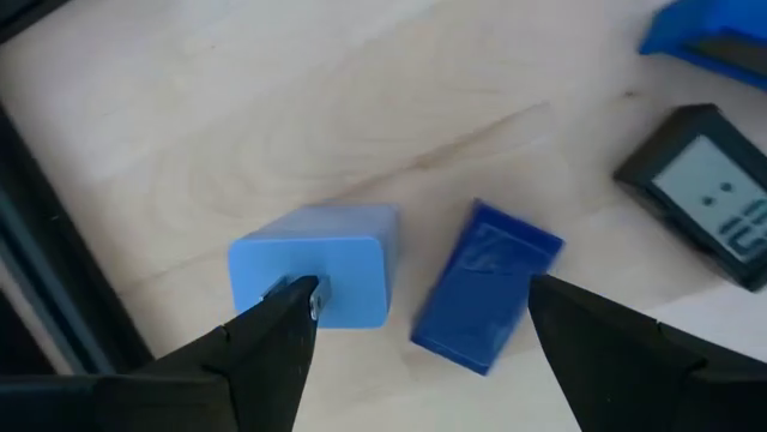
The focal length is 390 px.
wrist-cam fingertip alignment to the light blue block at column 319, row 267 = Left by 2.9 cm, up by 0.7 cm
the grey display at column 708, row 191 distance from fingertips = 10.5 cm
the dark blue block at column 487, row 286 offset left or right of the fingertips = Right by 2.7 cm
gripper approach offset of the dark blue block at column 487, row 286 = 3.1 cm
